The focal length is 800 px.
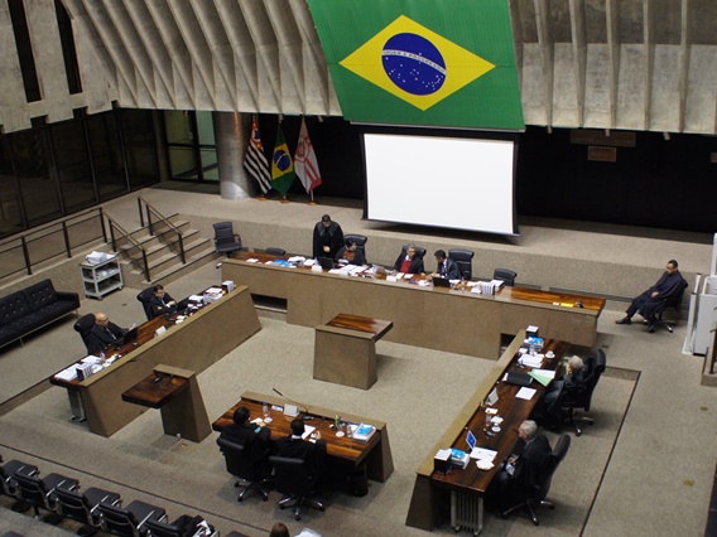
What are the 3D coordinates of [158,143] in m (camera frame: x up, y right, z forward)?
(3.04, -4.84, 19.42)

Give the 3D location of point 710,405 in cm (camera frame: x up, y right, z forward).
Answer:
(-179, 460, 1054)

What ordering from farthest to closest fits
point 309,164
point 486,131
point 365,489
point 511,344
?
point 309,164 → point 486,131 → point 511,344 → point 365,489

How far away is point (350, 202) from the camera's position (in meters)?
17.6

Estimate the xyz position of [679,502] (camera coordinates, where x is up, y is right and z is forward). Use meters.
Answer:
(-2.53, 3.47, 8.69)

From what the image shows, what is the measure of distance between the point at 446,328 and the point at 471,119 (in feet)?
12.6

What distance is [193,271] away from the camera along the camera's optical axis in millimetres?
16073

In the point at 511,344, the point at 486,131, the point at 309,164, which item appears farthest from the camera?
the point at 309,164

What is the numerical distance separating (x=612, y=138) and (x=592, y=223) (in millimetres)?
1690

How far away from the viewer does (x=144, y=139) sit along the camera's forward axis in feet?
62.6

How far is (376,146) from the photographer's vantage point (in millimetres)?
15495

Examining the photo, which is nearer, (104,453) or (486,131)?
(104,453)

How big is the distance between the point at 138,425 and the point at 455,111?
7.35m

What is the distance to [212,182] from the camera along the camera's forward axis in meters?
19.6

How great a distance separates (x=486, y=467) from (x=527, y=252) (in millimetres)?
6604

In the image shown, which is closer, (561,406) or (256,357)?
(561,406)

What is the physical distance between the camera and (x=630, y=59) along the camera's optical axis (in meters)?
12.1

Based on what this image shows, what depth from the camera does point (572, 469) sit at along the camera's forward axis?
371 inches

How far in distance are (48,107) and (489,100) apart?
843cm

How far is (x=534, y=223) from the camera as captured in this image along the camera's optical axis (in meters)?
15.6

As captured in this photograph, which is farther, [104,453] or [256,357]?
[256,357]

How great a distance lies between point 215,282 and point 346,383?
4.79 meters

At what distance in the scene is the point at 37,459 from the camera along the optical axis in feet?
32.4
